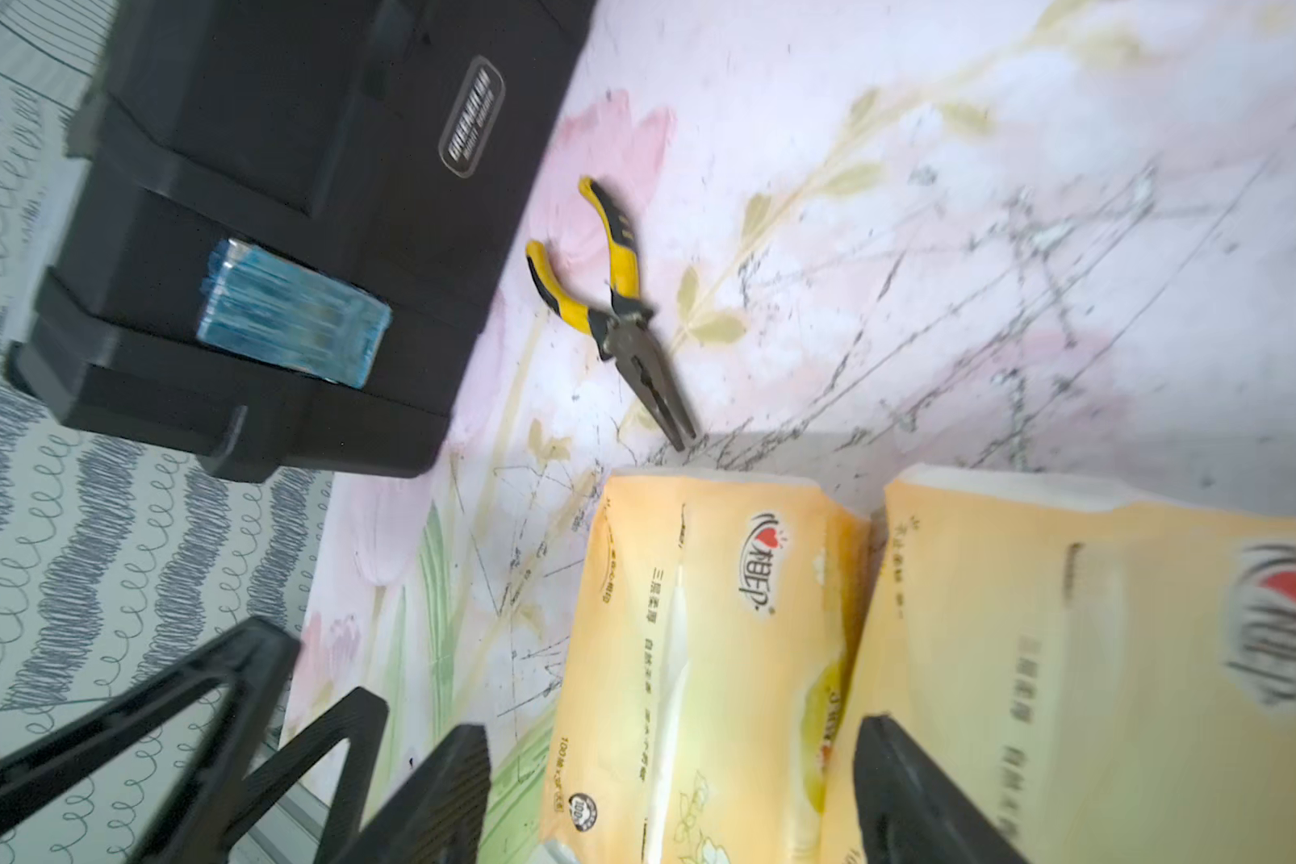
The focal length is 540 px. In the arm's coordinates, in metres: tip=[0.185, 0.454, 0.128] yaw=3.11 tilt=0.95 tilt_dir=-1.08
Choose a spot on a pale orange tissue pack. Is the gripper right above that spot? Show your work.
Pale orange tissue pack: at (719, 600)
Where the gripper would land: (812, 709)
Offset right in the picture ≈ -0.028 m
Offset up in the picture ≈ 0.027 m
Picture right, in the arm's axes = (cos(yaw), sin(yaw)) = (cos(3.11), sin(3.11)) = (-1.000, 0.032)
Picture up, in the arm's axes = (-sin(yaw), cos(yaw)) = (-0.032, -1.000)
Move = offset right * picture right + offset up * picture up = -0.028 * (-1.000, 0.032) + 0.027 * (-0.032, -1.000) = (0.027, -0.028) m
Target = tip + move = (0.185, 0.454) + (0.027, -0.028) = (0.212, 0.426) m
Length of the move = sqrt(0.027^2 + (-0.028)^2) = 0.039 m
Lined up (within 0.02 m)? 0.039 >= 0.02, so no
